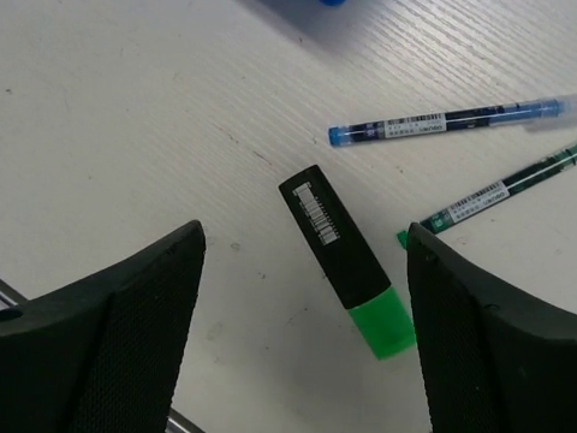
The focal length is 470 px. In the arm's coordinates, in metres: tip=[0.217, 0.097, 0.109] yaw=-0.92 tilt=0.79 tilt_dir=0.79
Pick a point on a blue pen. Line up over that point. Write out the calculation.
Blue pen: at (456, 120)
Going straight down, the gripper lands at: (334, 195)
Error right in the picture ≈ 0.058 m
Error up in the picture ≈ 0.037 m
Picture right, in the arm's axes = (cos(yaw), sin(yaw)) = (cos(-0.92), sin(-0.92)) = (0.606, -0.796)
Picture up, in the arm's axes = (-sin(yaw), cos(yaw)) = (0.796, 0.606)
Move = error right × picture right + error up × picture up = 0.058 × (0.606, -0.796) + 0.037 × (0.796, 0.606) = (0.065, -0.024) m
Target = tip + move = (0.217, 0.097) + (0.065, -0.024) = (0.282, 0.073) m
Distance to move = √(0.065² + (-0.024)²) = 0.069 m
Lined up to begin with (within 0.02 m)? 0.069 ≥ 0.02, so no
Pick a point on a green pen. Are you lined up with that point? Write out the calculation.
Green pen: at (528, 177)
Going straight down, the gripper lands at: (334, 195)
Error right in the picture ≈ 0.095 m
Error up in the picture ≈ 0.011 m
Picture right, in the arm's axes = (cos(yaw), sin(yaw)) = (cos(-0.92), sin(-0.92)) = (0.606, -0.796)
Picture up, in the arm's axes = (-sin(yaw), cos(yaw)) = (0.796, 0.606)
Move = error right × picture right + error up × picture up = 0.095 × (0.606, -0.796) + 0.011 × (0.796, 0.606) = (0.066, -0.069) m
Target = tip + move = (0.217, 0.097) + (0.066, -0.069) = (0.283, 0.028) m
Distance to move = √(0.066² + (-0.069)²) = 0.095 m
Lined up (within 0.02 m)? 0.095 ≥ 0.02, so no
